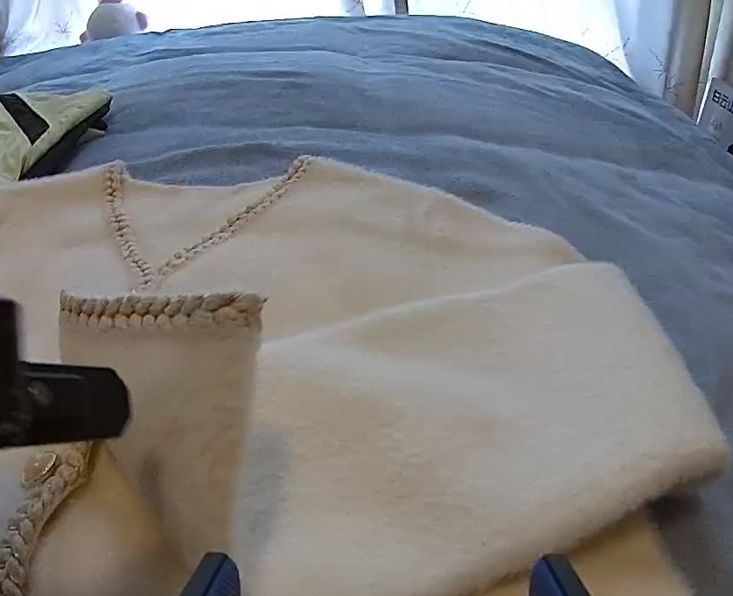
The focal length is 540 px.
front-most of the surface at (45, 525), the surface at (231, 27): surface at (45, 525)
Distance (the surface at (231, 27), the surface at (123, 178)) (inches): 30
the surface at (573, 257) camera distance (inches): 14
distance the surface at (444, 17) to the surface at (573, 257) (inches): 37
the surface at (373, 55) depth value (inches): 31
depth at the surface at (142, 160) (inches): 19
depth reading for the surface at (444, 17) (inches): 43
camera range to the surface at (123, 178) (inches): 17
